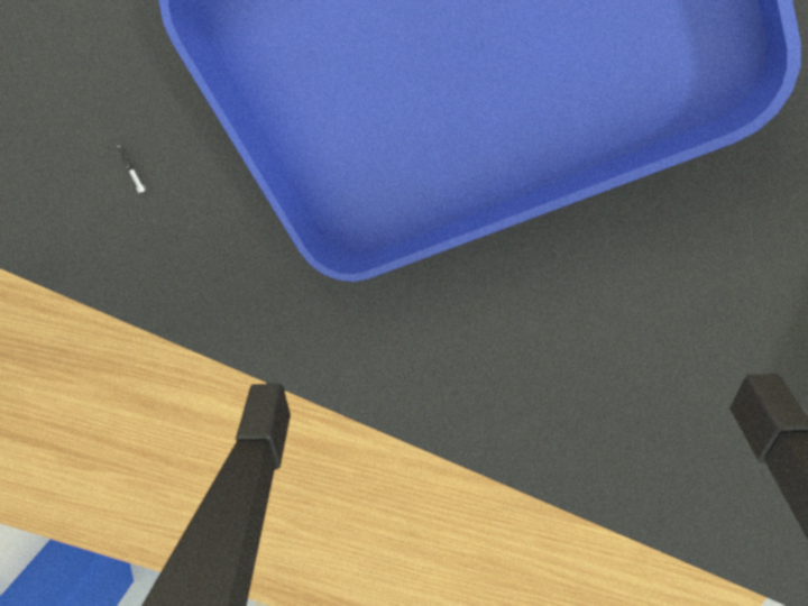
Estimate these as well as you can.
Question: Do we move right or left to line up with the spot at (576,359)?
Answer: Right

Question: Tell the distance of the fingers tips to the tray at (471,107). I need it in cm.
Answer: 15.4 cm

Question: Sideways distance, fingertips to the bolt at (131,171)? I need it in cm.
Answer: Left by 17.0 cm

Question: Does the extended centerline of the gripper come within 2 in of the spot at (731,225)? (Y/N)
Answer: N

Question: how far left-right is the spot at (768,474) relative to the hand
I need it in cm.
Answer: Right by 17.2 cm

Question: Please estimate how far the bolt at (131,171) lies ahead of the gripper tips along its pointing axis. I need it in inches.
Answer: 7.2 in

